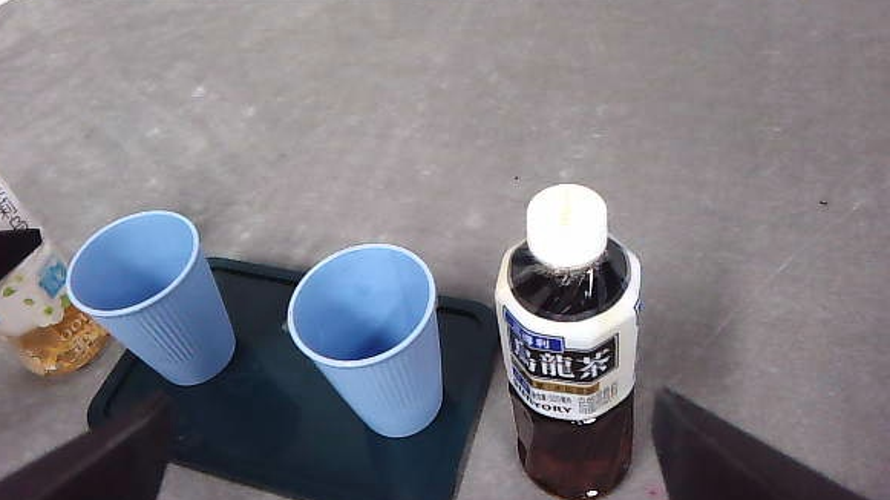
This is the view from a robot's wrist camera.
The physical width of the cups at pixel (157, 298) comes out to 0.08 m.
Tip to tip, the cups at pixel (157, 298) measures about 0.12 m.
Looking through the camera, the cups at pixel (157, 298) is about 0.40 m away.
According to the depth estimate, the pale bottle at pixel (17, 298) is 0.45 m from the camera.
